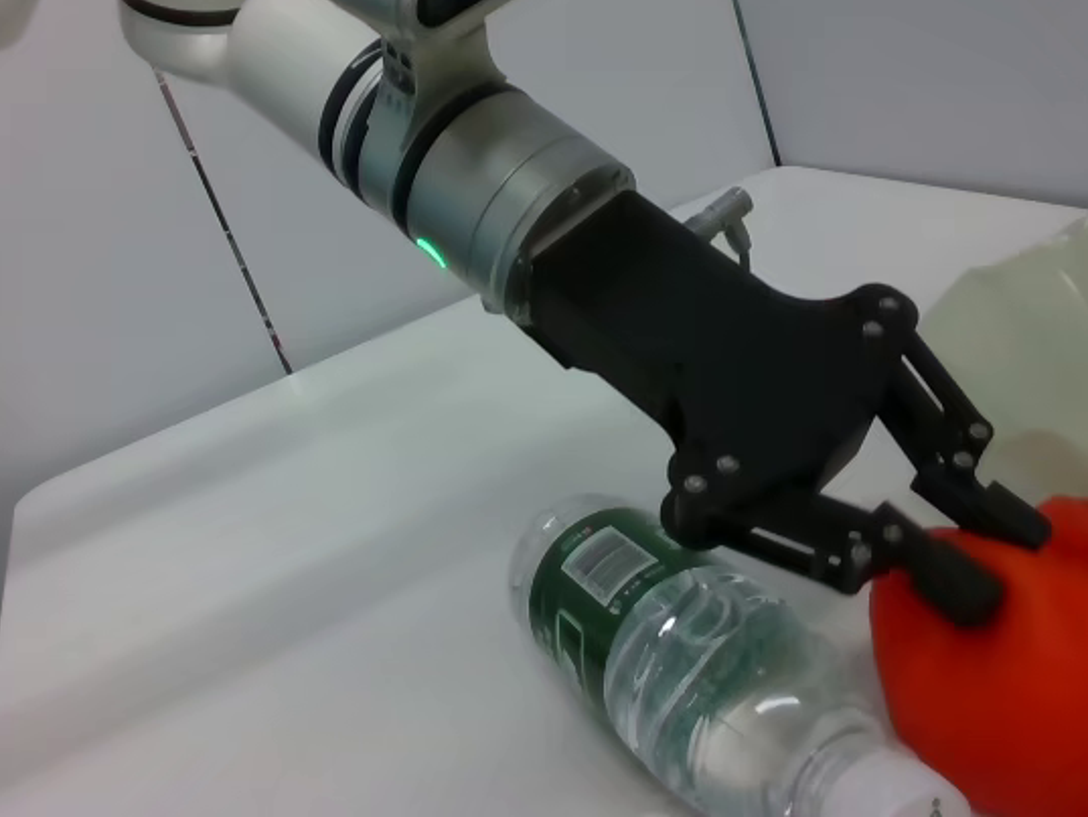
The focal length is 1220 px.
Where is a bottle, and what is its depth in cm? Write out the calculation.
Location: (736, 704)
Edge pixels: (649, 769), (798, 620)
Size in pixels = √((798 − 649)² + (769 − 620)²) = 211 px
True size ≈ 5.7 cm
Depth = focal length × true size / size in pixels = 1220 × 5.7 / 211 = 33.0 cm
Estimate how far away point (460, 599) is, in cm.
50.1
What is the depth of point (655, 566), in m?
0.358
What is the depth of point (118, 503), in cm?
73.1
